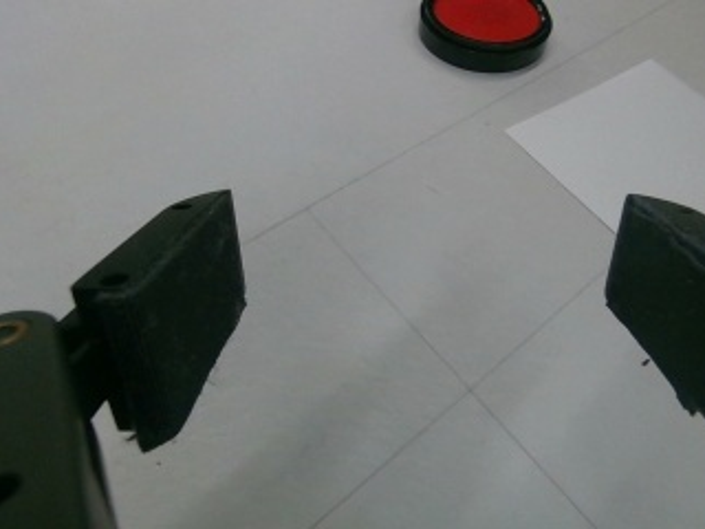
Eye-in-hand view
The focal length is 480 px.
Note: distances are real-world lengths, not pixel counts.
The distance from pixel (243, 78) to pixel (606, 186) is 17.4cm.
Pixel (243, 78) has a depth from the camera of 23.4cm.
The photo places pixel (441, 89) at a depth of 22.8cm.
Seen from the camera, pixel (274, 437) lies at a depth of 14.4cm.
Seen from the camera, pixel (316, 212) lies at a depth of 19.0cm.
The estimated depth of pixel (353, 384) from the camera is 15.2cm.
